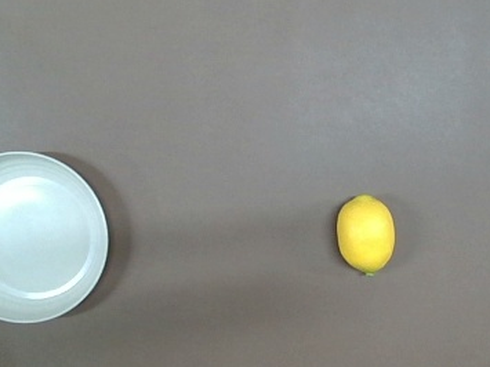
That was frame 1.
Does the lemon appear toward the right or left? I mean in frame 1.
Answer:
right
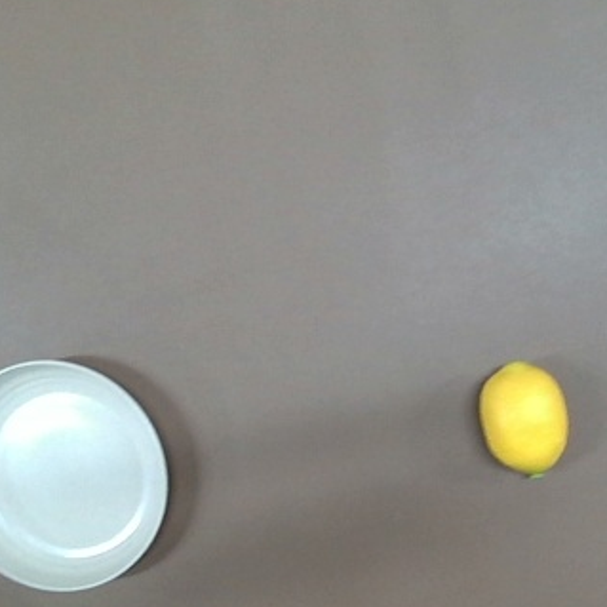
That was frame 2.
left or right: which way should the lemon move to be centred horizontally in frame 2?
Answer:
left
